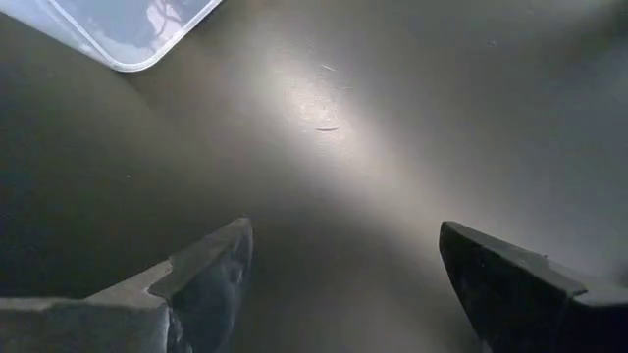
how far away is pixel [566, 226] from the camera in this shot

194 mm

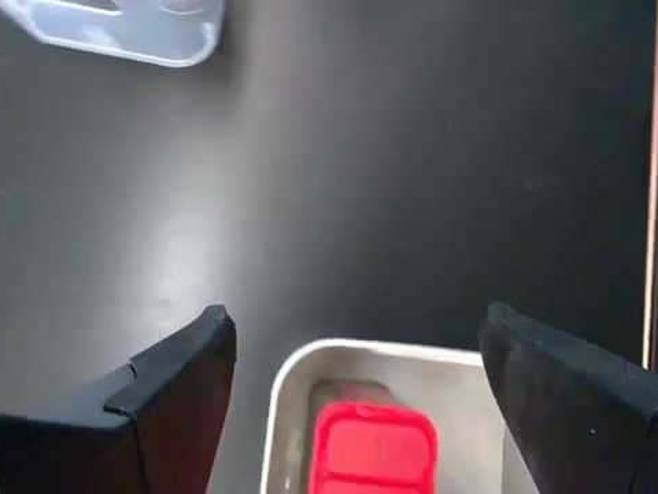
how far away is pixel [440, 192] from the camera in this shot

283 mm

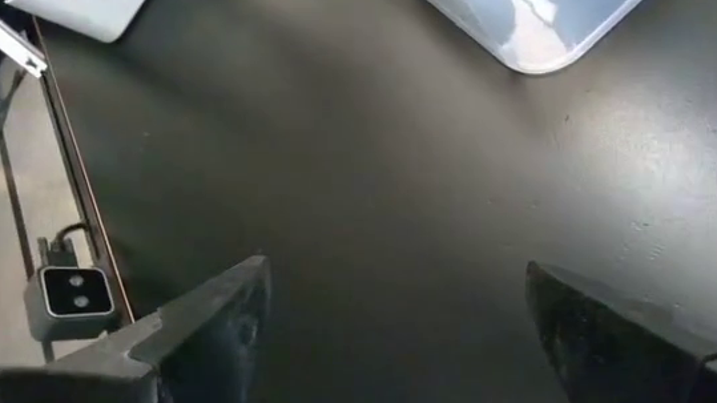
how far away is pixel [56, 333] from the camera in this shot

289 mm

